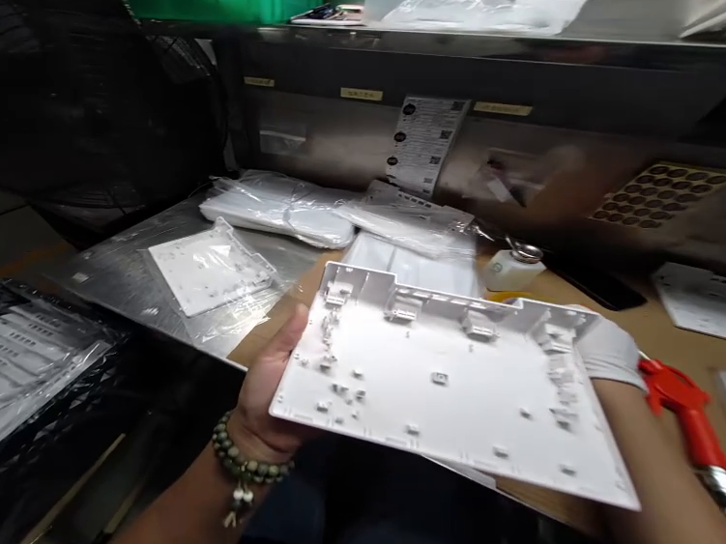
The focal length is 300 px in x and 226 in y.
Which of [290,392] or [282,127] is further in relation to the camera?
[282,127]

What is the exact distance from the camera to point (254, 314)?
433mm

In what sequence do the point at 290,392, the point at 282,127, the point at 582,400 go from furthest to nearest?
1. the point at 282,127
2. the point at 582,400
3. the point at 290,392

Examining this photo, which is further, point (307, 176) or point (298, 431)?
point (307, 176)

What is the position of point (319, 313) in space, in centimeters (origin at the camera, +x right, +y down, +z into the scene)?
(-4.0, 4.8, 27.0)

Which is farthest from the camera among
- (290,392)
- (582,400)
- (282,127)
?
(282,127)

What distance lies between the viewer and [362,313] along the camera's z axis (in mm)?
281

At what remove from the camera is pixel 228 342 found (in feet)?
1.32

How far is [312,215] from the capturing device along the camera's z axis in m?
0.57

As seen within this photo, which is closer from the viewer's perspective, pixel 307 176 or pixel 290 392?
pixel 290 392

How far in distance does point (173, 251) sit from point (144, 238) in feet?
0.29

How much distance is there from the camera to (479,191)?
595mm

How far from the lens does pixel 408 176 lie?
0.56 meters

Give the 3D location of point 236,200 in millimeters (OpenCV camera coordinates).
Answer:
(-255, -191, 562)

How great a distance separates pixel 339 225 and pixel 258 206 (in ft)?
0.56

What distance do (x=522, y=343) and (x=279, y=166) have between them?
62.1 cm

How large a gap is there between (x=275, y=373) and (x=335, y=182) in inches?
22.19

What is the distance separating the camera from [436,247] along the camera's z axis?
55.9cm

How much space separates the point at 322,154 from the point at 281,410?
2.157 ft

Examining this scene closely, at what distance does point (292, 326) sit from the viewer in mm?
235

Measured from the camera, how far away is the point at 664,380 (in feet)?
1.49

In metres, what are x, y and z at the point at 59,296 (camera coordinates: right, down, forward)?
(-0.635, 0.070, 0.545)

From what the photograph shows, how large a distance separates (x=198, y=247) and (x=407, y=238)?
385mm
